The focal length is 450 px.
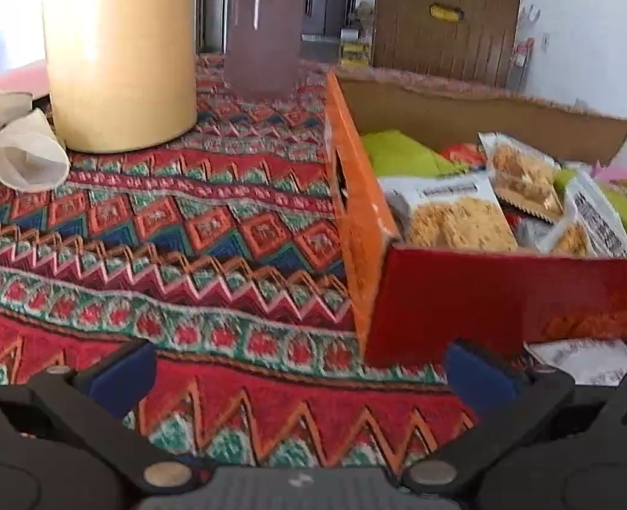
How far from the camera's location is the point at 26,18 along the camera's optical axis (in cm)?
223.0

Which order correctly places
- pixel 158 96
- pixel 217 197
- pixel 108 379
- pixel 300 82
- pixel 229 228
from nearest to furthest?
pixel 108 379, pixel 229 228, pixel 217 197, pixel 158 96, pixel 300 82

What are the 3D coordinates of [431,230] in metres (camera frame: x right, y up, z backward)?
(0.049, 0.010, -0.185)

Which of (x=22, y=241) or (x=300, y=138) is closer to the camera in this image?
(x=22, y=241)

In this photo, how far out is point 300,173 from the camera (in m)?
0.344

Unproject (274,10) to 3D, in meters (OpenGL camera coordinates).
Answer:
(-0.040, 0.257, -0.429)

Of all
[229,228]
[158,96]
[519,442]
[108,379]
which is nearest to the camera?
[519,442]

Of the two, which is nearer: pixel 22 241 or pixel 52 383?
pixel 52 383

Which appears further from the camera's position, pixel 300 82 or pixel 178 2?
pixel 300 82

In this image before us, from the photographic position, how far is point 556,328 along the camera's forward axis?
195mm

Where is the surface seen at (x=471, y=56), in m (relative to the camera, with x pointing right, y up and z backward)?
(0.429, 0.530, -1.089)

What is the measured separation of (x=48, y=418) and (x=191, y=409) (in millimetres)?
103

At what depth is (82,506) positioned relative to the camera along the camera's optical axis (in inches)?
1.90

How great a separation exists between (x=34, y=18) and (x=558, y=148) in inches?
122.09

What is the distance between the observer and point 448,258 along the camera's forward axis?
16.2cm

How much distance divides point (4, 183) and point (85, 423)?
290mm

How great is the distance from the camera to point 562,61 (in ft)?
4.938

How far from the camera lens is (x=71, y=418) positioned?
7.1cm

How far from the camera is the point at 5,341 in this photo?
186 mm

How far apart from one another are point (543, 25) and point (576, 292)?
2.015 meters

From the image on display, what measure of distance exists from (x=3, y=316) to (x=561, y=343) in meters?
0.282

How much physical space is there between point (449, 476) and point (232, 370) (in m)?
0.146

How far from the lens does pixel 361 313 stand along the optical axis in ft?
0.661
